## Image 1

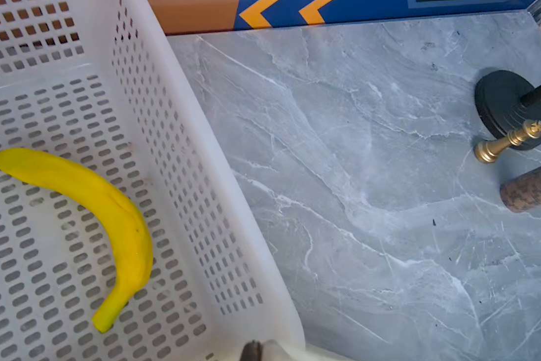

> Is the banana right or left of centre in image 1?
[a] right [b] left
b
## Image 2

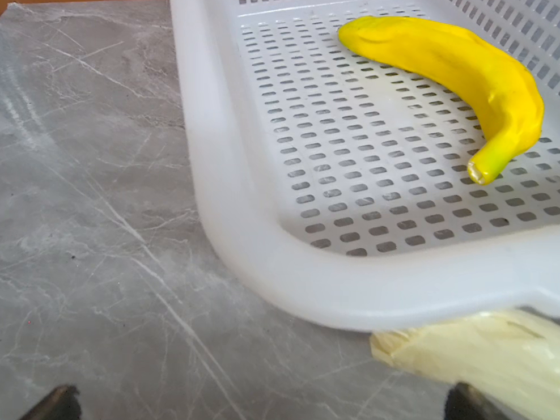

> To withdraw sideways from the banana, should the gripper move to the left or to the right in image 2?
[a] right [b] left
b
